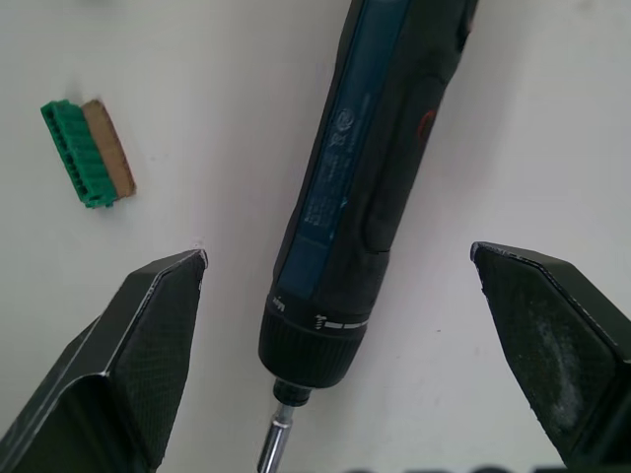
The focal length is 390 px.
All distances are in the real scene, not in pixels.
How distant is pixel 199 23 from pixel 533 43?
13.2 centimetres

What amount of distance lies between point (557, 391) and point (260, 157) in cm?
13.5

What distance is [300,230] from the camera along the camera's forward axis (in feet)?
0.421

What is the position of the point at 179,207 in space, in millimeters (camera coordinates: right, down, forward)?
(-64, -13, 180)

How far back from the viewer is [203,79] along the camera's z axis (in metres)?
0.169

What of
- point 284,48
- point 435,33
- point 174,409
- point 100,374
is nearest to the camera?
point 100,374

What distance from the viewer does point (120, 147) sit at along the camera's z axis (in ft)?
0.583

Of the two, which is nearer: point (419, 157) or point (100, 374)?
point (100, 374)

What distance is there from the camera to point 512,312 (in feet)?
0.279

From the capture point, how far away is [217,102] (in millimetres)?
169

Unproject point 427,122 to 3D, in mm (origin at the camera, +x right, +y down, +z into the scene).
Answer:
(34, -34, 118)

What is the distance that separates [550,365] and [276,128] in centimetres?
13.0

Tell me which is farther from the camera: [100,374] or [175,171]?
[175,171]

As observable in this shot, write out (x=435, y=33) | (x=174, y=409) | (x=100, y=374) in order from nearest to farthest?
(x=100, y=374) < (x=174, y=409) < (x=435, y=33)

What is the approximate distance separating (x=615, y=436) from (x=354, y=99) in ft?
0.323

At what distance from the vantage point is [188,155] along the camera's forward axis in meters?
0.176

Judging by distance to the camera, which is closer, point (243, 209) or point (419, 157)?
point (419, 157)

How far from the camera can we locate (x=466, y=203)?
5.53 inches

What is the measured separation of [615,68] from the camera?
12.9cm

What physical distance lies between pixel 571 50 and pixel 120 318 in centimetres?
15.8

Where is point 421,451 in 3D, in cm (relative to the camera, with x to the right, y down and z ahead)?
(4.7, 9.7, 17.1)

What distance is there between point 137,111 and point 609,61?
0.627 feet

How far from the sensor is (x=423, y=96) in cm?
11.4
